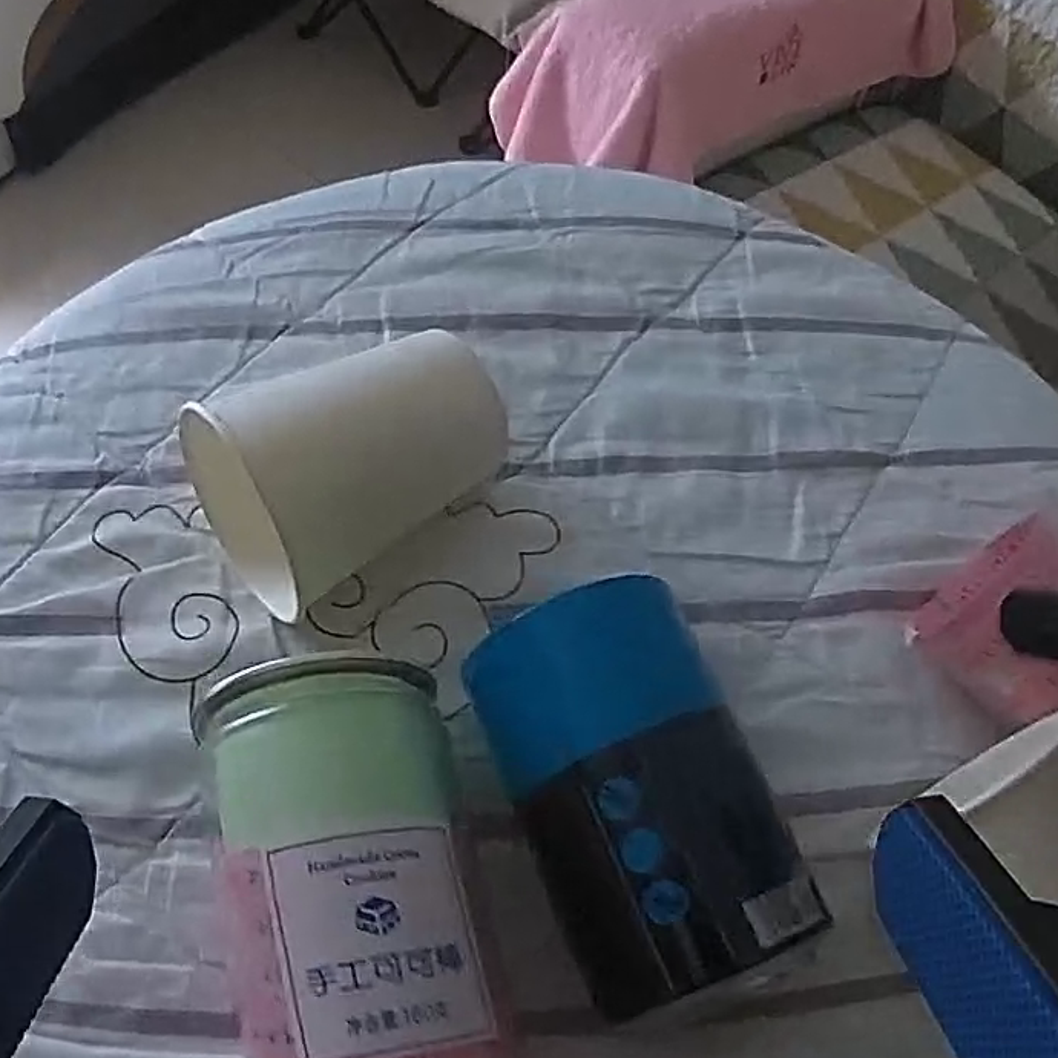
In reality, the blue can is 5.9 centimetres wide.
